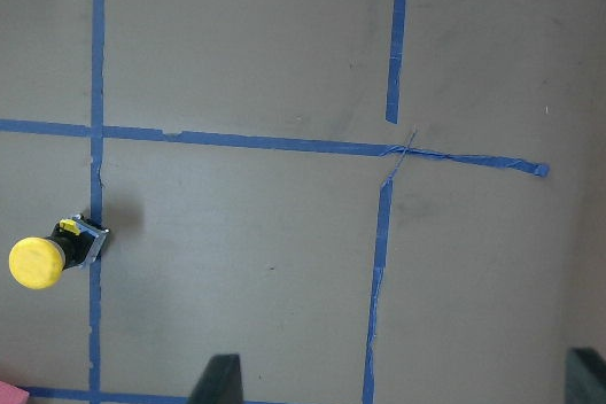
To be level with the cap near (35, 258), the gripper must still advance 21.4 cm.
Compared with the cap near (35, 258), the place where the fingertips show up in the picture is lower.
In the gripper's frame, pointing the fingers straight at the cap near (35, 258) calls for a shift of 24.6 cm to the left and 2.7 cm down.
